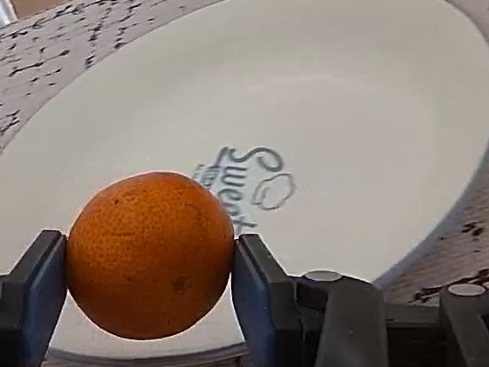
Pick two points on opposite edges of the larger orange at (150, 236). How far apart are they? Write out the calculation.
Actual size ≈ 3.2 cm
Edges: (150, 173), (150, 339)
Size in pixels = 339 − 173 = 166 px
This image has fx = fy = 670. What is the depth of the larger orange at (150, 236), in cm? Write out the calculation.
Distance from the camera = focal length × actual size ÷ size in pixels = 670 × 3.2 ÷ 166 = 12.9 cm
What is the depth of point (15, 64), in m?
0.486
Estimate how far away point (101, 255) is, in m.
0.120
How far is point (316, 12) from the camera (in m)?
0.294
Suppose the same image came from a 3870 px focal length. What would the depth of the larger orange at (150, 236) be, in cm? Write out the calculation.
Distance from the camera = focal length × actual size ÷ size in pixels = 3870 × 3.2 ÷ 166 = 74.6 cm
